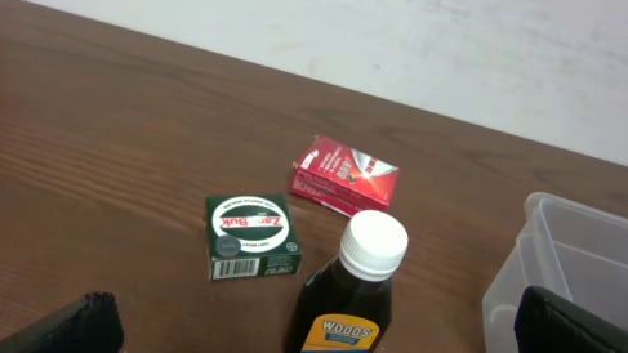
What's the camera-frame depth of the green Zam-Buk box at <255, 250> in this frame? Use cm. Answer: 28.6
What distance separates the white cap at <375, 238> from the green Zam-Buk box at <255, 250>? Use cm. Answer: 11.6
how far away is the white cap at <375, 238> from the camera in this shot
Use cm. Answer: 19.5
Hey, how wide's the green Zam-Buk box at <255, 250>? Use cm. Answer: 6.1
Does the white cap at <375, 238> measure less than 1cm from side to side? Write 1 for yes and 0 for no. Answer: 0
